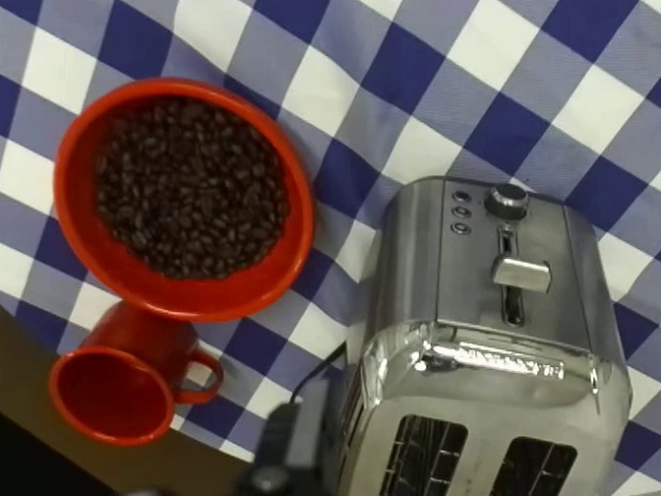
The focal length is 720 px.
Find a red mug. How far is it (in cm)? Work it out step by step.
Position in the image: (114, 382)
Opposite edges: (95, 327), (168, 427)
Size in the image = √((168 - 95)² + (427 - 327)²) = 124 px
Physical size ≈ 9.1 cm
Depth = focal length × physical size / size in the image = 720 × 9.1 / 124 = 52.8 cm
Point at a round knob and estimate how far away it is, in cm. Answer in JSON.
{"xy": [508, 198], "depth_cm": 44.7}
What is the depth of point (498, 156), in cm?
48.6
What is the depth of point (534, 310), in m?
0.390
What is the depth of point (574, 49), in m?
0.444
